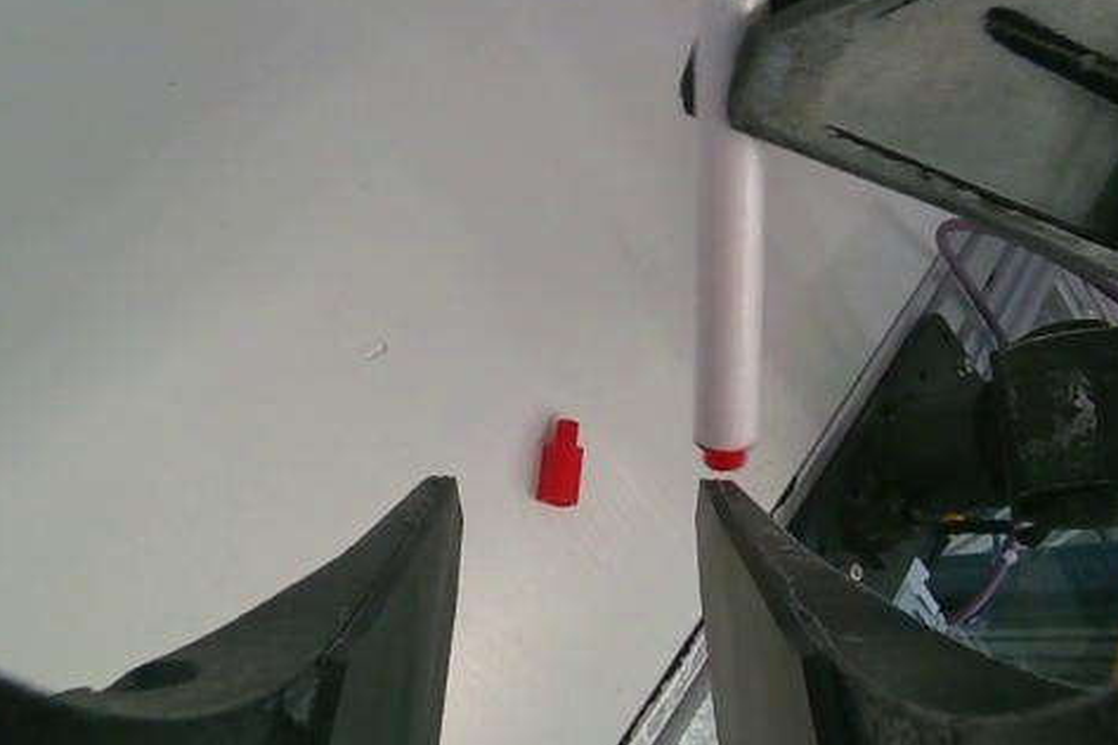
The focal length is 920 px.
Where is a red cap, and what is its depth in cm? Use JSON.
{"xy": [561, 474], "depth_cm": 36.1}
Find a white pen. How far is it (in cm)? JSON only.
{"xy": [729, 266], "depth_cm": 12.4}
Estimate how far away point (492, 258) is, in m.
0.376
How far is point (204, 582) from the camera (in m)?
0.284
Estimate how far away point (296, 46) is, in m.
0.343
